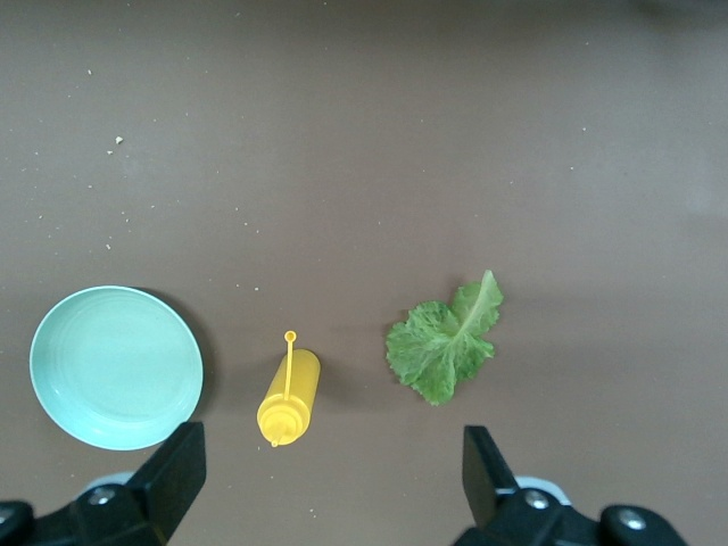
If you sort the lettuce leaf and the yellow squeeze bottle at (284, 412) by x ascending, which is at index 0, the lettuce leaf or the yellow squeeze bottle at (284, 412)? the yellow squeeze bottle
If the lettuce leaf were pushed sideways until it fit snugly against the yellow squeeze bottle at (284, 412), which way would it travel in the photo, right or left? left
